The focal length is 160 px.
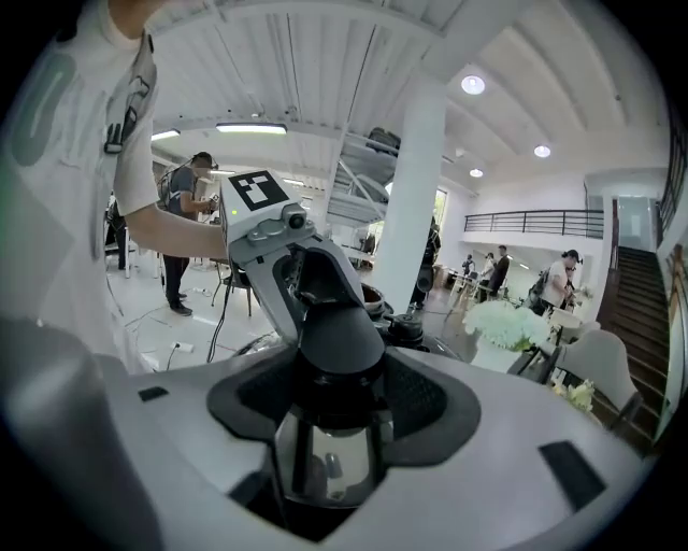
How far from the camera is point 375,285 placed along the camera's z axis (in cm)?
107.6

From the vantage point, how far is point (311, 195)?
5423mm

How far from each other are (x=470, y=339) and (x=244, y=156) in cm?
641.8

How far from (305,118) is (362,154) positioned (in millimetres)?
1801

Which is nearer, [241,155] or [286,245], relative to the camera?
[286,245]

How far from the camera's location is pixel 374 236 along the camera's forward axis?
6.249 metres

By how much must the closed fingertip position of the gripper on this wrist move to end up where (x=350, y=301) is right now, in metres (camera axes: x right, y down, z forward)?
(0.016, -0.020, 0.054)

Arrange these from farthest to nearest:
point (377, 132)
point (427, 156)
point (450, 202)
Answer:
point (450, 202) → point (377, 132) → point (427, 156)

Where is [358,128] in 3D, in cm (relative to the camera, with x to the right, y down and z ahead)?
(25.3, -219.3, 207.6)

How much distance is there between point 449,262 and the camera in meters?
6.404

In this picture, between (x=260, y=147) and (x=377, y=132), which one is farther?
(x=260, y=147)

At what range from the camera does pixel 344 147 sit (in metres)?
1.148

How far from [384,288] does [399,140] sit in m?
1.196

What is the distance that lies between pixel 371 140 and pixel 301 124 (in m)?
1.968

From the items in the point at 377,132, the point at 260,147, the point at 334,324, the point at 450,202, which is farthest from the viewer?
the point at 450,202

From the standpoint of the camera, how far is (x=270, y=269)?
144 mm

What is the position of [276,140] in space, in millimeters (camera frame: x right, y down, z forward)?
(-1372, -2688, 2750)

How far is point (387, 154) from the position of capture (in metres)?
1.126

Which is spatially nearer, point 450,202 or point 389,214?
point 389,214

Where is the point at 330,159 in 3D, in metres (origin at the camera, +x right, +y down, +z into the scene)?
(-0.274, -2.537, 3.373)

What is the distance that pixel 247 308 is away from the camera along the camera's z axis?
6.589ft

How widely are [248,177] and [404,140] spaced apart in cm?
129.3

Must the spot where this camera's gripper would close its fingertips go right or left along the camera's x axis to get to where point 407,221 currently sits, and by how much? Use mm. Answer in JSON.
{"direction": "right", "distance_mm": 419}

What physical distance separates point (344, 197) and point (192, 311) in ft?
7.005

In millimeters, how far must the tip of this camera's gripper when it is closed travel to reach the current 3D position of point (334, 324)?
15

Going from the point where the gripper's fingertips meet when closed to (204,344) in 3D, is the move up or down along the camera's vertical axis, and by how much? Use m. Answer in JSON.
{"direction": "down", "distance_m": 0.642}

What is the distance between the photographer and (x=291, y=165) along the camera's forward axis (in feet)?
12.939
